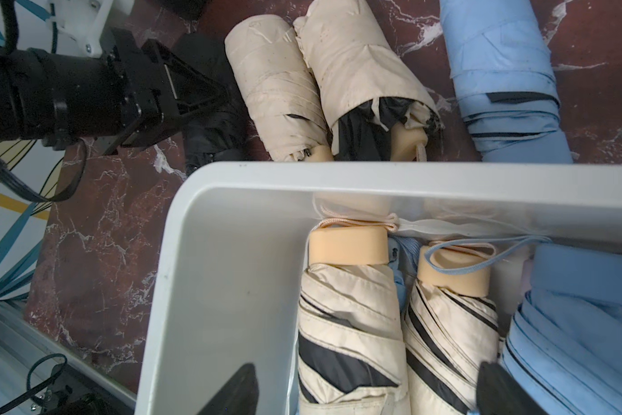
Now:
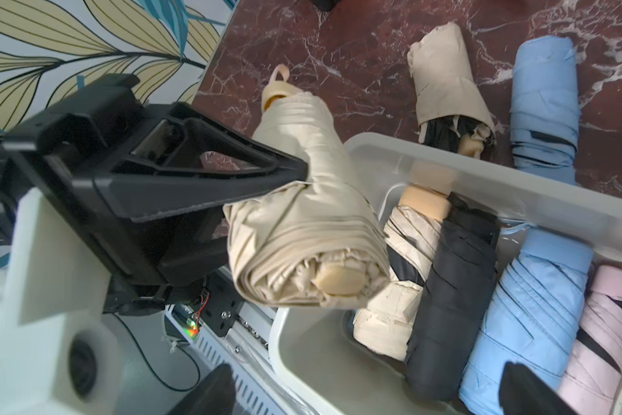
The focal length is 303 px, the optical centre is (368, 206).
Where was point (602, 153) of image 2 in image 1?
[594, 100]
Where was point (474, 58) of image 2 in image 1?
[387, 22]
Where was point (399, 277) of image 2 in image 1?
[343, 388]
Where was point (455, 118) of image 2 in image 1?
[373, 104]
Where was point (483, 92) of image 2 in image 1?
[409, 61]
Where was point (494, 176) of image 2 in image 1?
[444, 189]
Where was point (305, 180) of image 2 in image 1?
out of view
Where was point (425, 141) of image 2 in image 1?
[339, 151]
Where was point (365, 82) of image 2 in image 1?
hidden
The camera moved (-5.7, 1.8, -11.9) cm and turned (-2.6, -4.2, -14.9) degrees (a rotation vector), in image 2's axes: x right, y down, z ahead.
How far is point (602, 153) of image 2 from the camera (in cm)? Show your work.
Same point in image 1: (594, 100)
Lens distortion: small, but non-square pixels can throw off triangulation
Estimated depth: about 32.2 cm
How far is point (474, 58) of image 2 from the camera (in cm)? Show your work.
Same point in image 1: (387, 22)
Lens distortion: small, but non-square pixels can throw off triangulation
Estimated depth: about 39.6 cm
